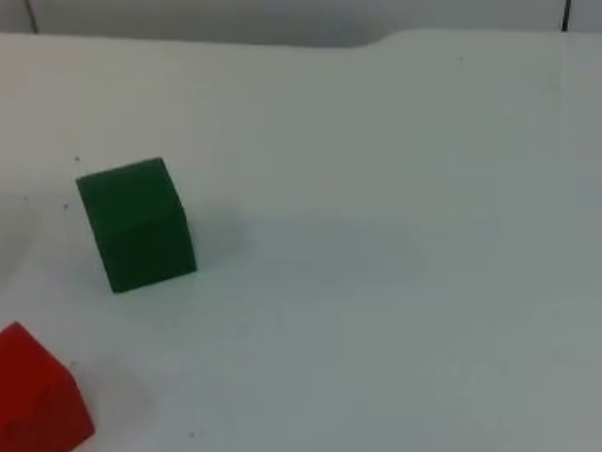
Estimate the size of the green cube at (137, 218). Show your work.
True size ≈ 6.6 cm
Endpoints: (121, 168), (157, 280)
Size in pixels = √((157 - 121)² + (280 - 168)²) = 118 px
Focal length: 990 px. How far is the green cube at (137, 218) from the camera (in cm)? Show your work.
Depth = focal length × true size / size in pixels = 990 × 6.6 / 118 = 55.4 cm
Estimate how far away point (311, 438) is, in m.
0.508
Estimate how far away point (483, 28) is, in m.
0.735
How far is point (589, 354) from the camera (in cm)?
54.0
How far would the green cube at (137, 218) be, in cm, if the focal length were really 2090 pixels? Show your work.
Depth = focal length × true size / size in pixels = 2090 × 6.6 / 118 = 116.9 cm
